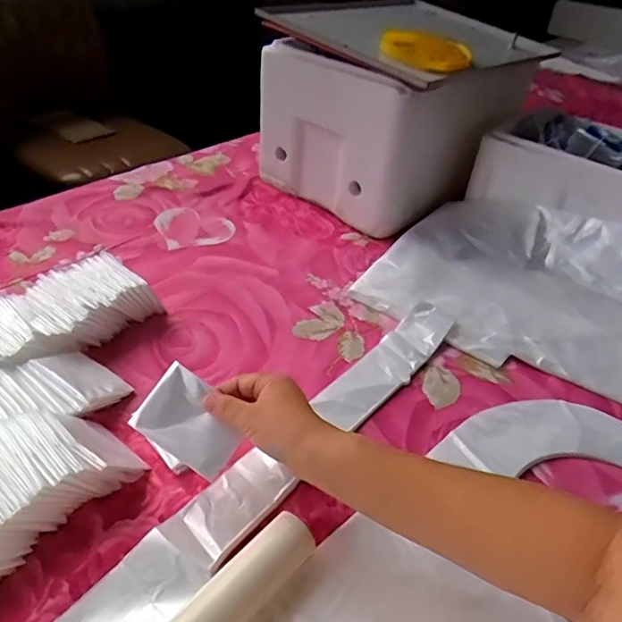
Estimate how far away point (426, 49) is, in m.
0.743
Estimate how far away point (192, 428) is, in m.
0.425
